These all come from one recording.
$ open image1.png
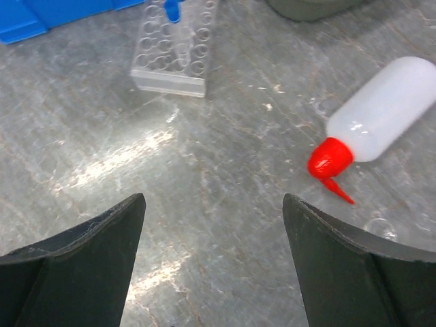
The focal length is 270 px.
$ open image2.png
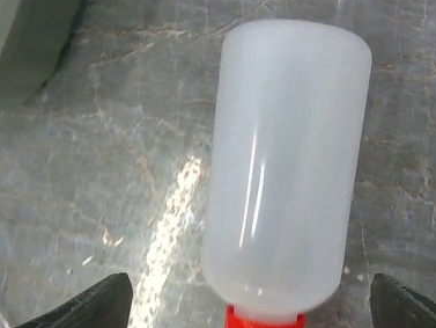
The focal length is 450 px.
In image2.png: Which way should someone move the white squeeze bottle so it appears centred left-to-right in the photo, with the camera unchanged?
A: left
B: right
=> A
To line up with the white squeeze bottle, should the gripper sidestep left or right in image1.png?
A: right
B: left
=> A
